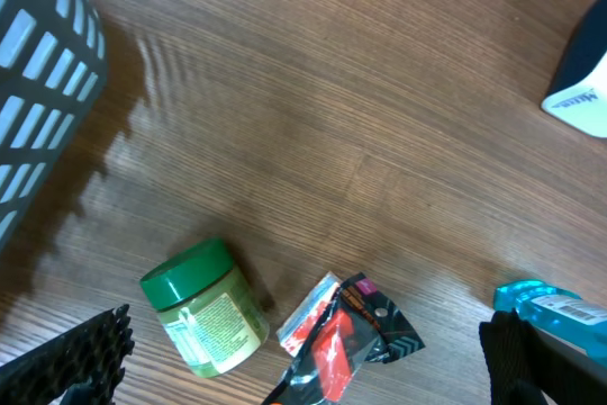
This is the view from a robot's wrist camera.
The distance separating the grey basket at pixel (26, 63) from the fingertips is 17.0 centimeters.
The distance separating the white barcode scanner from the fingertips is 34.7 centimeters.
The distance separating the green-lidded jar from the fingertips is 16.5 centimeters.
